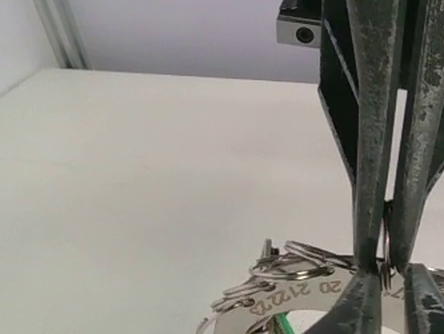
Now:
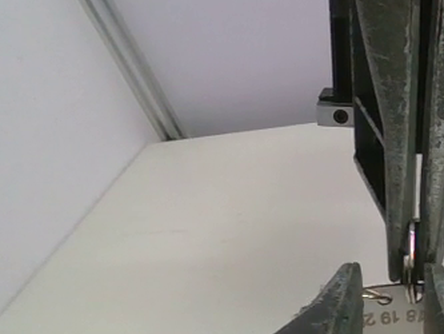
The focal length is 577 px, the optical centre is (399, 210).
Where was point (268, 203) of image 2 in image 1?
[177, 153]
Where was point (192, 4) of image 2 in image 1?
out of view
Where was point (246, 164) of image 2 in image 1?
[156, 109]
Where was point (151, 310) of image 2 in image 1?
[18, 246]
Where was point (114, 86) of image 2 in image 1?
out of view
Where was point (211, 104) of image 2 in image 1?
[125, 40]
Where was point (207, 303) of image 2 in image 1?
[89, 248]
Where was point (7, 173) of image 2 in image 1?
out of view
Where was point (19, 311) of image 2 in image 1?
out of view
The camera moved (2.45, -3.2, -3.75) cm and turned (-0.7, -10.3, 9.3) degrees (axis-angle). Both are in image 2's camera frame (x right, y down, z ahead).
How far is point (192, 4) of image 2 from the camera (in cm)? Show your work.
Same point in image 1: out of view, so can't triangulate
Estimated depth ≈ 81.7 cm
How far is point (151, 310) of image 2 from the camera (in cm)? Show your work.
Same point in image 1: (18, 246)
Lens distortion: too large to triangulate
Estimated depth ≈ 61.1 cm
